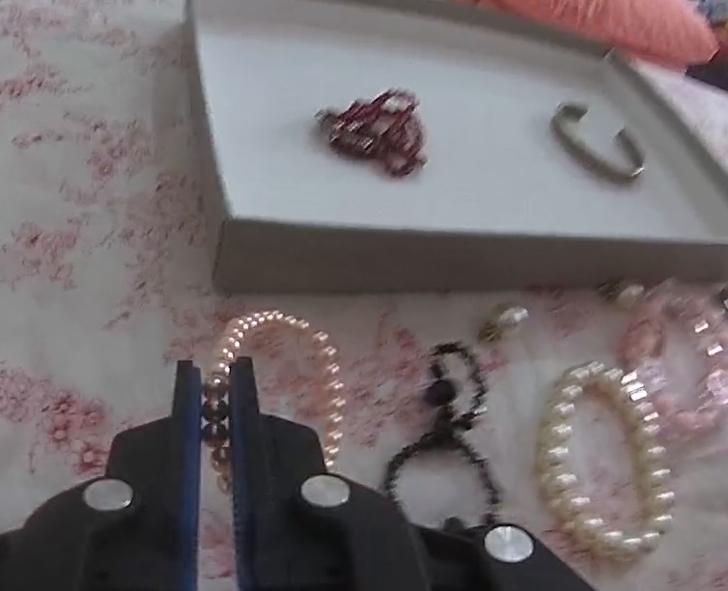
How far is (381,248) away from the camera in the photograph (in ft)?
0.63

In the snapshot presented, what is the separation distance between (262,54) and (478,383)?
0.673 ft

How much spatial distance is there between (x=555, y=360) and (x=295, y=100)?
6.64 inches

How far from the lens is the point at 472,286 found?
8.93 inches

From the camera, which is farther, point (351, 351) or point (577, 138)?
point (577, 138)

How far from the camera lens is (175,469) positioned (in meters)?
0.08

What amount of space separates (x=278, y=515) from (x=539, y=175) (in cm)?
26.6

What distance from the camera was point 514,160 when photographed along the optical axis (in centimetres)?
30.3

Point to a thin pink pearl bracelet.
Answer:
(294,367)

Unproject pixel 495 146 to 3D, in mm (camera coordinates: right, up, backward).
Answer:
(73, 77, -306)

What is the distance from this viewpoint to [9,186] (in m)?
0.19

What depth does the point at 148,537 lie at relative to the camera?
67mm

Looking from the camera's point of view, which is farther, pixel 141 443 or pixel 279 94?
pixel 279 94

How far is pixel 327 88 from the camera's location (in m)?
0.29

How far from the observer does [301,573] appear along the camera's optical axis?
67mm

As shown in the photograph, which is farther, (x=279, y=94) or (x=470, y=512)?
(x=279, y=94)

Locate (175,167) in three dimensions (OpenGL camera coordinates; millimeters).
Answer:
(-75, 51, -225)
